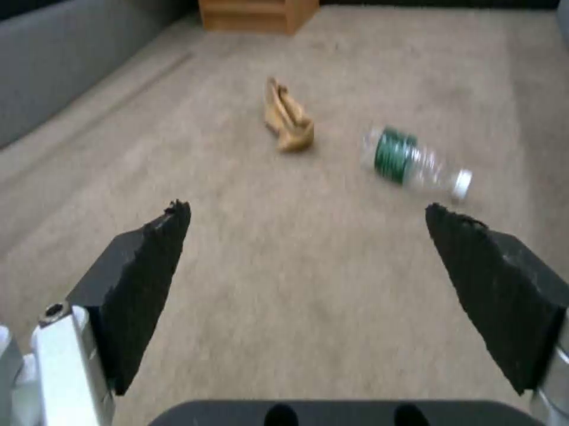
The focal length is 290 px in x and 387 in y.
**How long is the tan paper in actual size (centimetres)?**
16.9 centimetres end to end.

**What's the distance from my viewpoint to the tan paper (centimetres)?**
59.2 centimetres, roughly.

